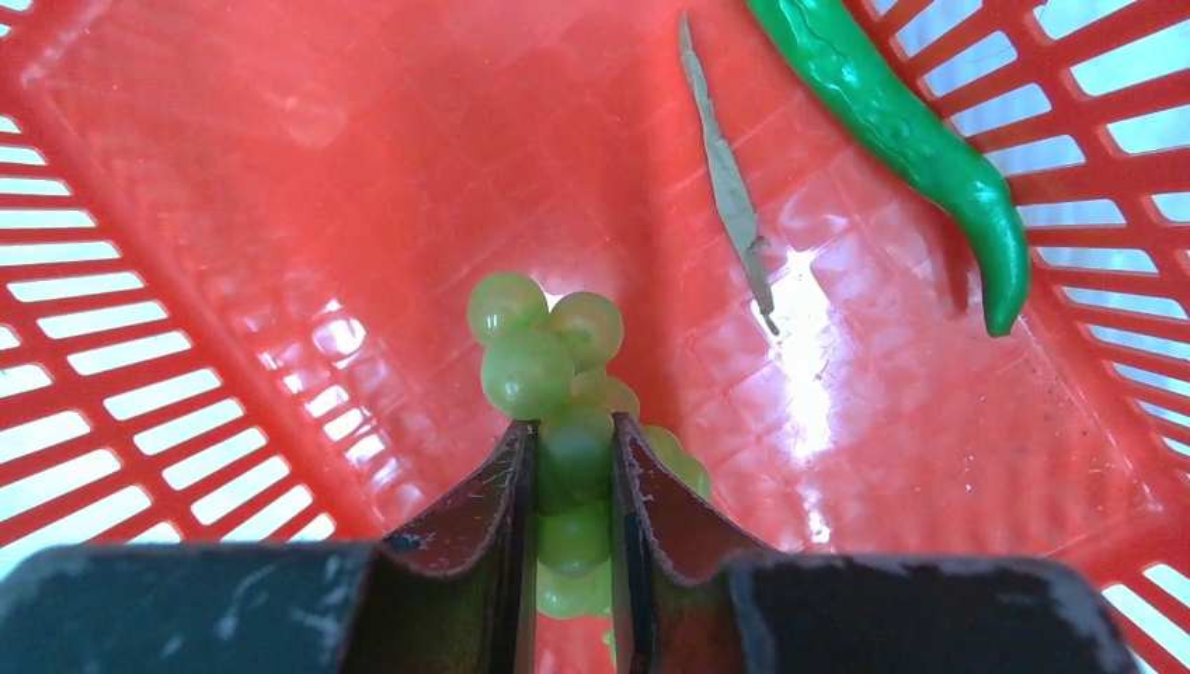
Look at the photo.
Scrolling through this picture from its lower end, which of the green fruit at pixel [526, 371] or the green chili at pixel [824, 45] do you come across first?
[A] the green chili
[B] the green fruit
B
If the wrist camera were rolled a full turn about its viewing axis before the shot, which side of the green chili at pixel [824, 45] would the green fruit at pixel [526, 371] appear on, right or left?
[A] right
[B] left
B
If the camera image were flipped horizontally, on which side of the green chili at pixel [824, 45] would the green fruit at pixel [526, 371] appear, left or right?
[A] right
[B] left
A
